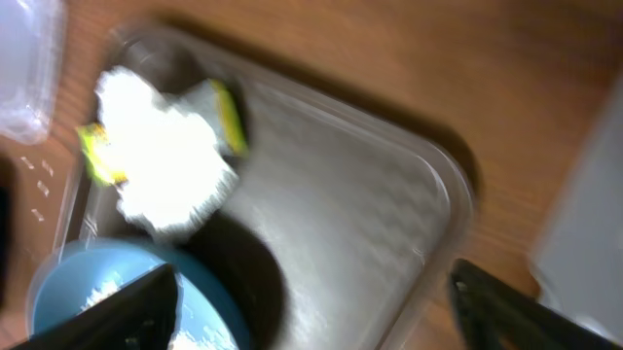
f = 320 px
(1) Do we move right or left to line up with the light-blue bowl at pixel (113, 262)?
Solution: left
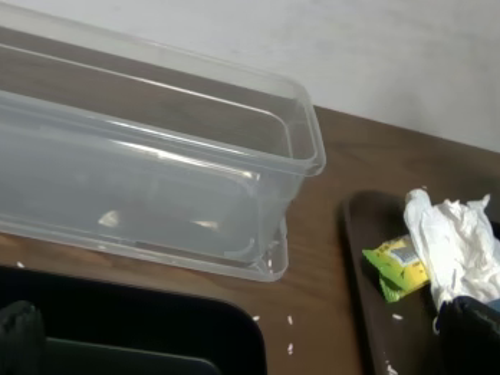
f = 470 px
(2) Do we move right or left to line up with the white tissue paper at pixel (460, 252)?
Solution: right
